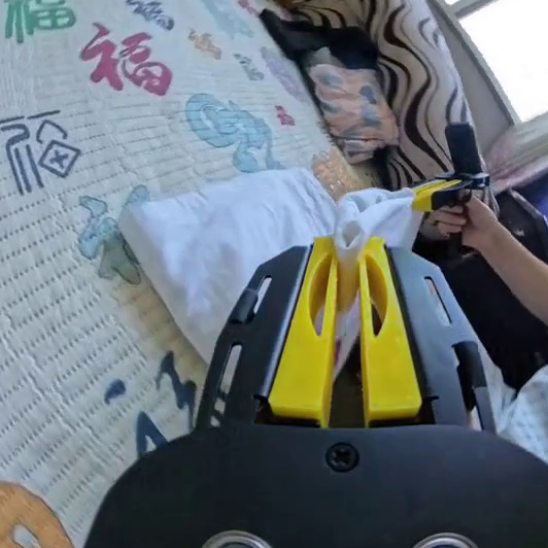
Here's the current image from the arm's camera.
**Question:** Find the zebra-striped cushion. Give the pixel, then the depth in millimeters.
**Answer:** 412,56, 527 mm

